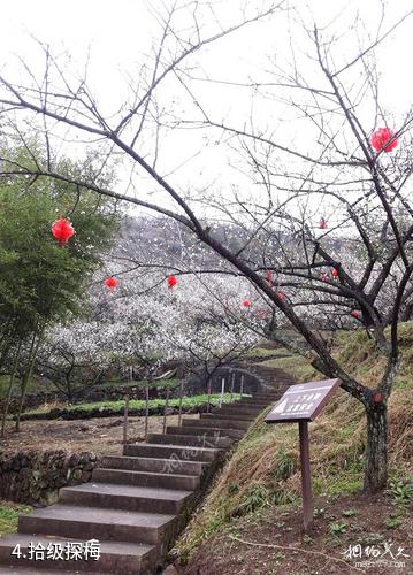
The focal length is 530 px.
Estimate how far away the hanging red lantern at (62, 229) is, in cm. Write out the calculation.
Endpoints: (53, 221), (70, 238)
True size ≈ 19.4 cm
Apparent size = √((70 - 53)² + (238 - 221)²) = 24 px
Distance from the camera = focal length · true size / apparent size = 530 · 19.4 / 24 = 428.4 cm
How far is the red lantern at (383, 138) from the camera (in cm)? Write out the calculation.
Endpoints: (369, 140), (397, 140)
True size ≈ 17.5 cm
Apparent size = 397 - 369 = 28 px
Distance from the camera = focal length · true size / apparent size = 530 · 17.5 / 28 = 331.2 cm
